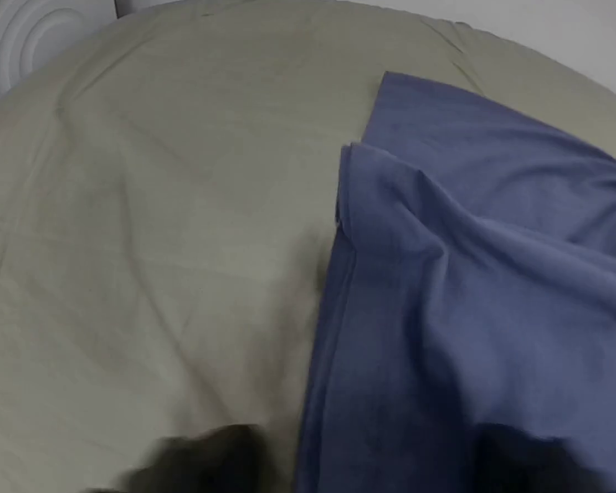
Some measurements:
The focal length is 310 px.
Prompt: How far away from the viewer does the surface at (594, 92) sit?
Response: About 288 mm.

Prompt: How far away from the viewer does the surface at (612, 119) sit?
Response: About 238 mm.

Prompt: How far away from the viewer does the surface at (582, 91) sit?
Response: About 285 mm.

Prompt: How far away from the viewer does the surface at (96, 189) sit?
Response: About 229 mm.

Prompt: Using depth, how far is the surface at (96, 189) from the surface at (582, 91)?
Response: It's about 565 mm.

